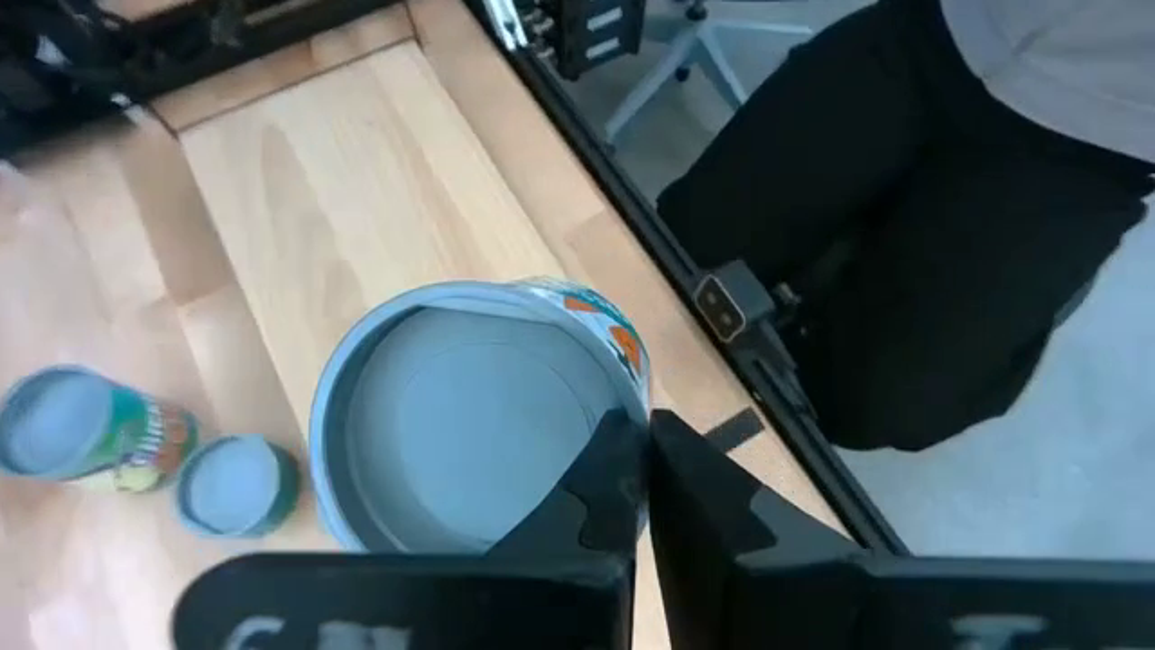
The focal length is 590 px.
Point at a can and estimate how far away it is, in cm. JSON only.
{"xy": [98, 436], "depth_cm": 32.1}
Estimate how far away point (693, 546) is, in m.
0.071
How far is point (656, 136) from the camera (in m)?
1.511
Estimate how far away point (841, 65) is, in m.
0.684
